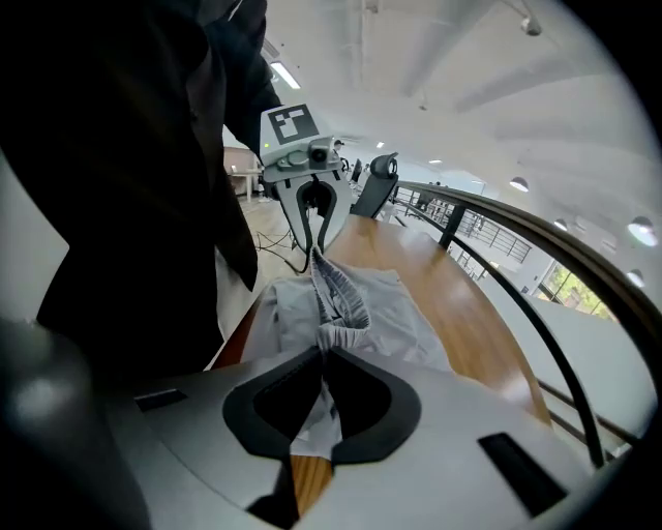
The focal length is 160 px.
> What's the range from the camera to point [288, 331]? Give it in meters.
Looks like 0.197 meters.
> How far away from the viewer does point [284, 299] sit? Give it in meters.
Roughly 0.241 meters from the viewpoint.
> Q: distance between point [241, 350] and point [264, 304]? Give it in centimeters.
That's roughly 7.9 centimeters.
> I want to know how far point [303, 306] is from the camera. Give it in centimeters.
Its depth is about 23.4 centimeters.
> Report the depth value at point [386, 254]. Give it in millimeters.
469 millimeters from the camera.
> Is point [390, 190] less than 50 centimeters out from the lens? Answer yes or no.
no
